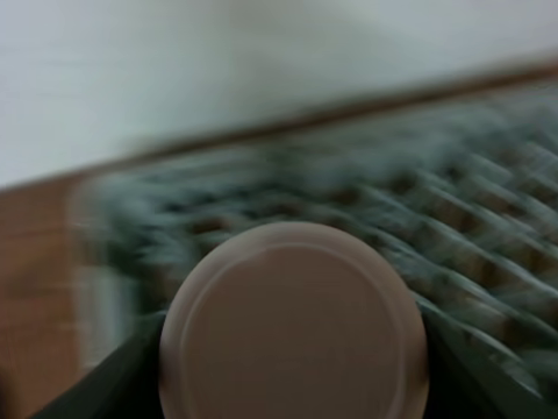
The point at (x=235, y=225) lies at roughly 14.0 inches from the camera.
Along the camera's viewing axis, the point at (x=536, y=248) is 14.2 inches out.
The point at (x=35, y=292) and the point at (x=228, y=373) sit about 14.1 inches from each other.
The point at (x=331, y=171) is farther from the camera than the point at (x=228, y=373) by 11.1 inches.
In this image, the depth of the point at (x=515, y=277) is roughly 13.8 inches.
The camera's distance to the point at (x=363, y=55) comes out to 14.0 inches.
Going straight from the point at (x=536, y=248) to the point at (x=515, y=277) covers 1.6 inches.
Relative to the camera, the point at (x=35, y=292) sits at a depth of 14.1 inches.
